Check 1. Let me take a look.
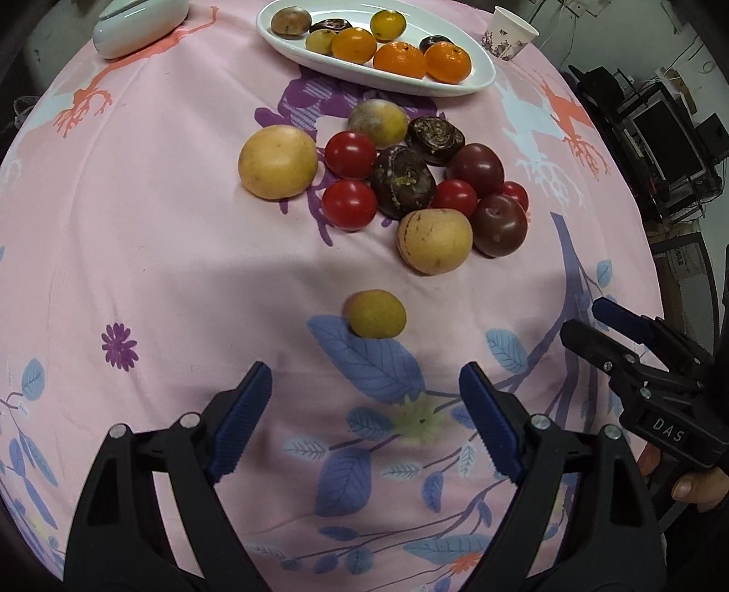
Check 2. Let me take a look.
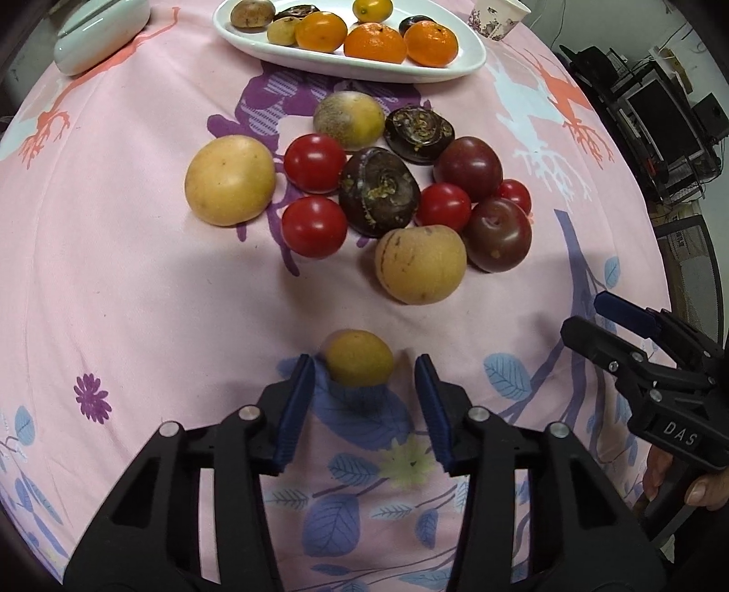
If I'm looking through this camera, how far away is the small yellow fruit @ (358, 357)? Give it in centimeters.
11 cm.
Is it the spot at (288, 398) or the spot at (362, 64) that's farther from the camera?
The spot at (362, 64).
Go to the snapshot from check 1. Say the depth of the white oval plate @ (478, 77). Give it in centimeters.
21 cm.
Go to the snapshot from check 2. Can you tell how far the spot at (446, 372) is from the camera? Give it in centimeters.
14 cm.
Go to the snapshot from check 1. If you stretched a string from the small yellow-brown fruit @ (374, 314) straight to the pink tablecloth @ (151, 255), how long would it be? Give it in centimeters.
13 cm.
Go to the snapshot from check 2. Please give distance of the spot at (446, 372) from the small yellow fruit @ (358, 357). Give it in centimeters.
6 cm.
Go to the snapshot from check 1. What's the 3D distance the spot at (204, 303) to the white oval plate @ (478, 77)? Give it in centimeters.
32 cm.
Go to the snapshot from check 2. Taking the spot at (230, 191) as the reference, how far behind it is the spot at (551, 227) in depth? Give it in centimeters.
7 cm.
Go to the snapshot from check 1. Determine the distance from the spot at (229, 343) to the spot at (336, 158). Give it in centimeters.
12 cm.
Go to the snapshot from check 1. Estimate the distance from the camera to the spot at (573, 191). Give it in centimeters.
23 cm.
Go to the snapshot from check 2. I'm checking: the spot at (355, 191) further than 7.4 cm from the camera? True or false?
True.
